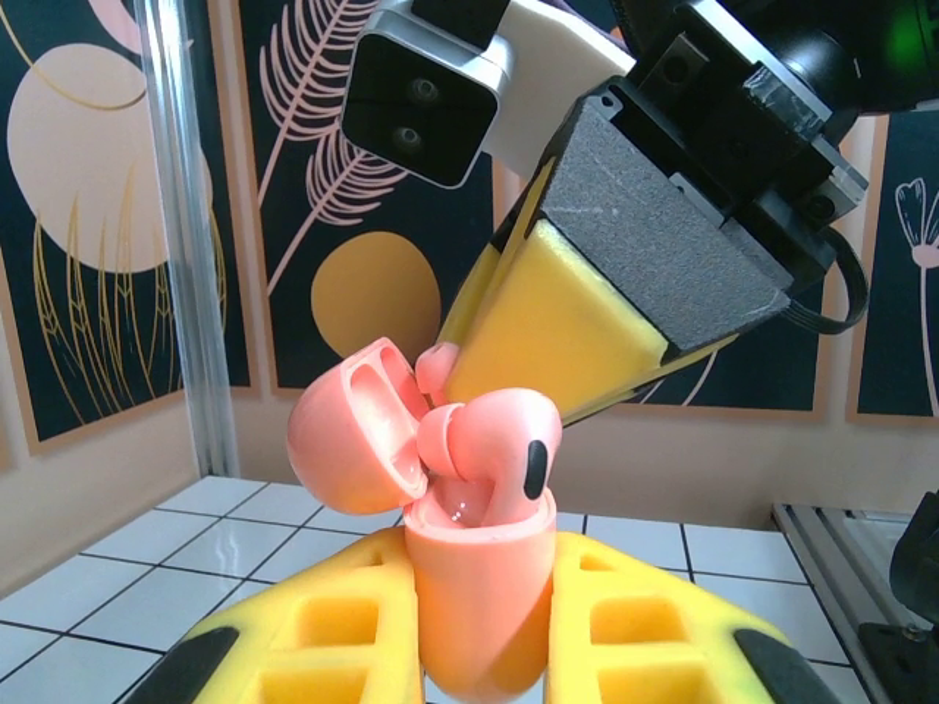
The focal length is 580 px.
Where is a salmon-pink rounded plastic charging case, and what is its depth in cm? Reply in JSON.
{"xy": [480, 578], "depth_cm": 7.2}
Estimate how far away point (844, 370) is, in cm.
60.9
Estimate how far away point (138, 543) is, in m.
0.605
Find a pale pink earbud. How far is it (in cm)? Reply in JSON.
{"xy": [501, 439], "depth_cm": 8.1}
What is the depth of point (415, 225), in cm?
70.2
